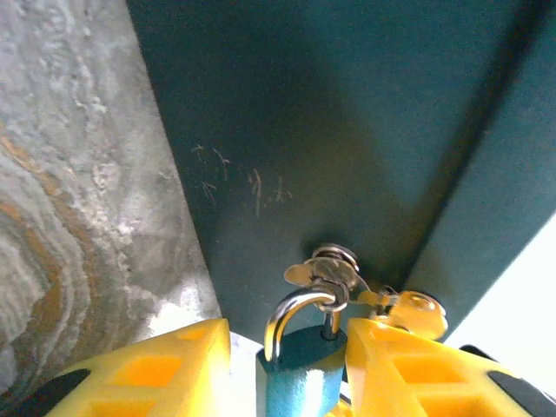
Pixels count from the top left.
What distance is the padlock at pixel (300, 373) from the camera at (meters)? Leave out the unit.
0.087
the metal hasp at pixel (334, 260) further than 0.04m from cam
yes
what depth is point (400, 206) at
I need it in meters. Leave out the unit.
0.071
